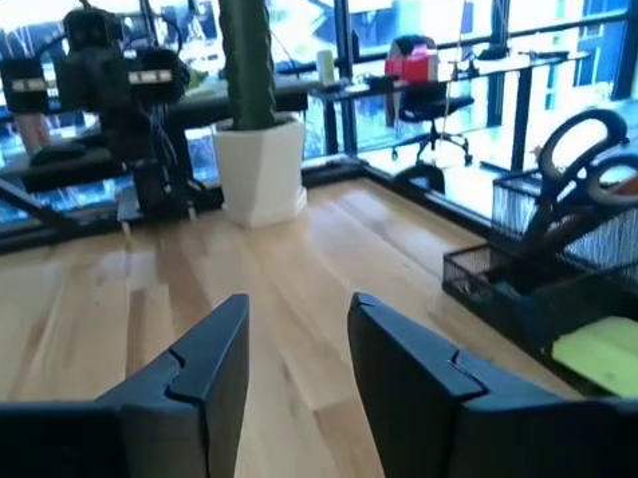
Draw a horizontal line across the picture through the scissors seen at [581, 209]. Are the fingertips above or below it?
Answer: Below.
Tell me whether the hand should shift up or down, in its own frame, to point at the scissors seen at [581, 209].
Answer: Down.
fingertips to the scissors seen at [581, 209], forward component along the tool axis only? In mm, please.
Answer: 225 mm.
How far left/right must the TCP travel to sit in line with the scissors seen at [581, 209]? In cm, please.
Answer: Right 23.3 cm.
